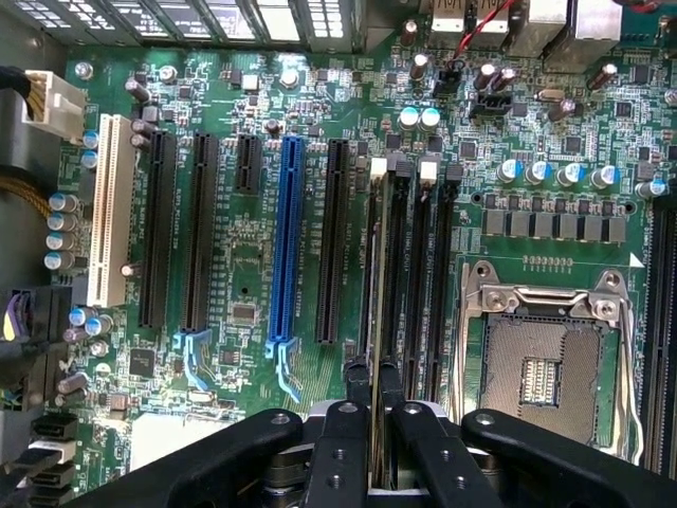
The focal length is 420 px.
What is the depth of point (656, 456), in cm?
17.7
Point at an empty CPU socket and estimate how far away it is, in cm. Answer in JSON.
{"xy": [544, 370], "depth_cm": 18.1}
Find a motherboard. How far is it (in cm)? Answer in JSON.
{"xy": [243, 286], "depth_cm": 19.2}
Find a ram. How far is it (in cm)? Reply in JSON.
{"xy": [374, 286], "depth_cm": 18.6}
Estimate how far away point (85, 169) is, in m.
0.193
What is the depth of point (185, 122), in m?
0.194
